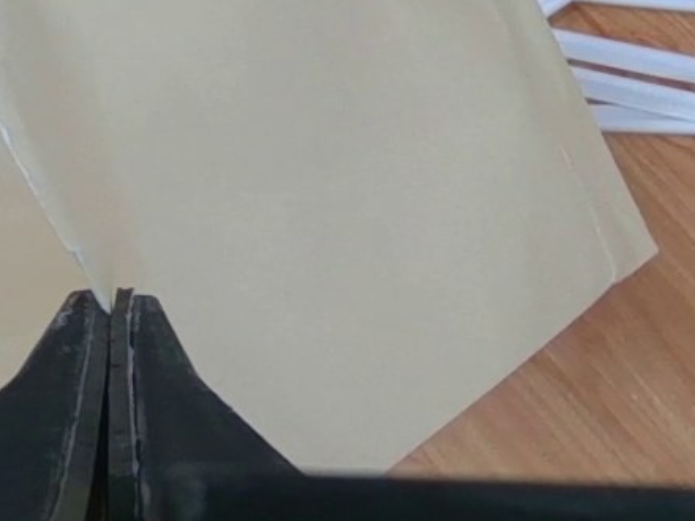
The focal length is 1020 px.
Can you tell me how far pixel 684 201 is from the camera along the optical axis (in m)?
0.474

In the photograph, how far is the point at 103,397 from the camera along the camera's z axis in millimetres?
101

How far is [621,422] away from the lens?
0.472 m

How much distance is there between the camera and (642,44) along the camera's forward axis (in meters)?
0.472

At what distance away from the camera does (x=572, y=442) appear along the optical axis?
47.1 centimetres

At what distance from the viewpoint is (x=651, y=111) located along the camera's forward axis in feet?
1.545

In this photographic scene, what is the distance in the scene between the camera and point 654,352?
0.473 m

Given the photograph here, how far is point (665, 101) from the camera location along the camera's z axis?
0.469 metres

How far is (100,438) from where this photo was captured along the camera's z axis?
0.298 feet

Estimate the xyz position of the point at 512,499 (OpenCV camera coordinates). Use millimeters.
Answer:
(5, 8, 36)
